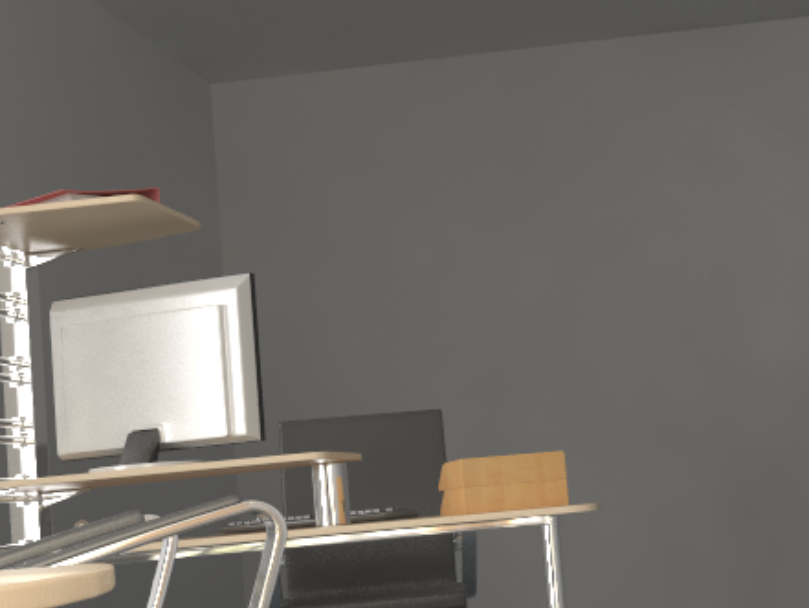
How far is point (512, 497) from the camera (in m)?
3.56
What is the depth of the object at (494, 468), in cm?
359.5
